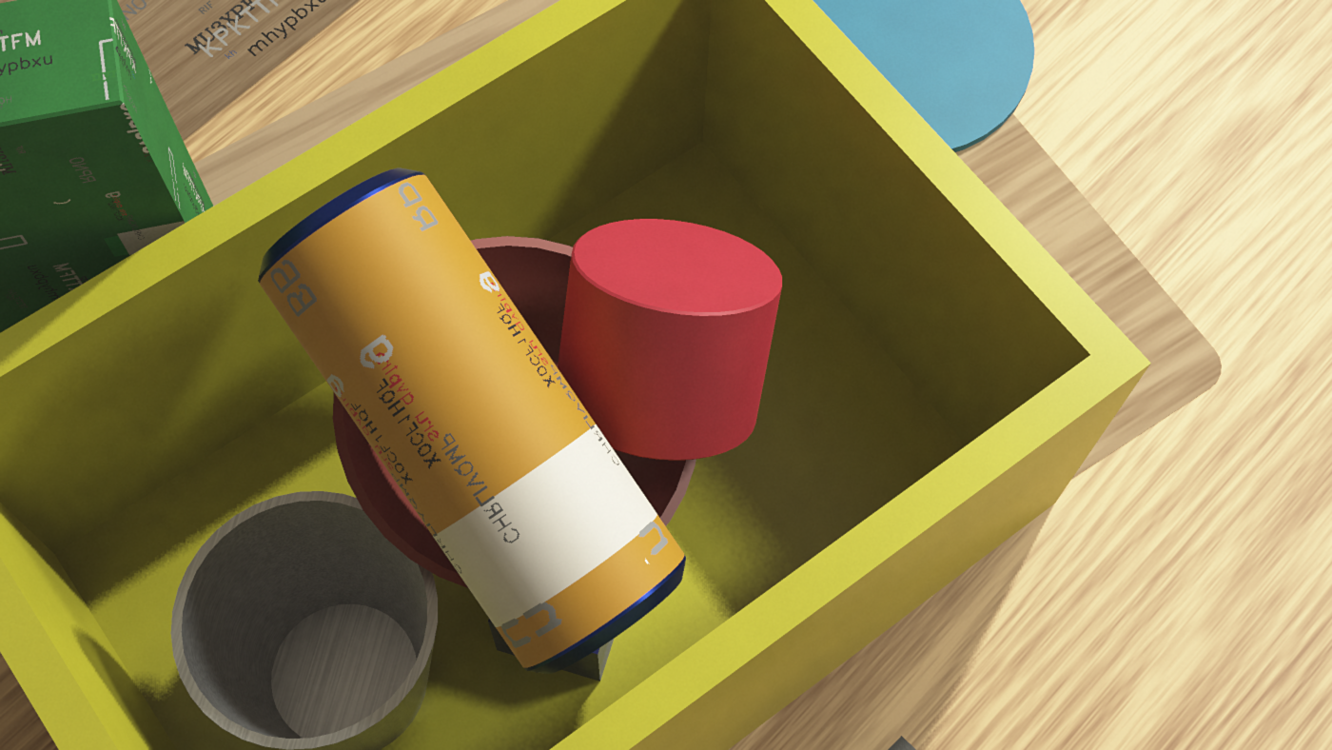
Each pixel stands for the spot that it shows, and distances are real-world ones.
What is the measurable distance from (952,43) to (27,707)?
41.5cm

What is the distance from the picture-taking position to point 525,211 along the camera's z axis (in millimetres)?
593

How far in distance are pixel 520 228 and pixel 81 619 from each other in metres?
0.198

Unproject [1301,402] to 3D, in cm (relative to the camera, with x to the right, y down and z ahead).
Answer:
(22.8, 1.0, 60.4)

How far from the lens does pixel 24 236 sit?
0.482m

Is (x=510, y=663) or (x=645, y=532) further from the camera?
(x=510, y=663)

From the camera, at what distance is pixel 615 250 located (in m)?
0.471

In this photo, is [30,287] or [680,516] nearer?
[30,287]

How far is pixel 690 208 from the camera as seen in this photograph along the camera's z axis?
628mm

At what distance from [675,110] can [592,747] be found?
0.851 ft

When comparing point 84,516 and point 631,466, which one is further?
point 84,516

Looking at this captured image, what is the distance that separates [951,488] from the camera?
46.1 centimetres

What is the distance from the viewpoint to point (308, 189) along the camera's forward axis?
0.495 metres

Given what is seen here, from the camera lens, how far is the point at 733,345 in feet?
1.490

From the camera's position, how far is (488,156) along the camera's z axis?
54.6cm

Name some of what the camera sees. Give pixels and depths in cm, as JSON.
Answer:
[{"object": "cylinder", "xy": [669, 335], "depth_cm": 44.7}, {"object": "can", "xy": [472, 419], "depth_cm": 42.9}]

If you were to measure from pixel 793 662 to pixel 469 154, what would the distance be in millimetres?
190

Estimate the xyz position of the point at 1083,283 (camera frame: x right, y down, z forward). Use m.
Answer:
(0.154, -0.034, 0.622)
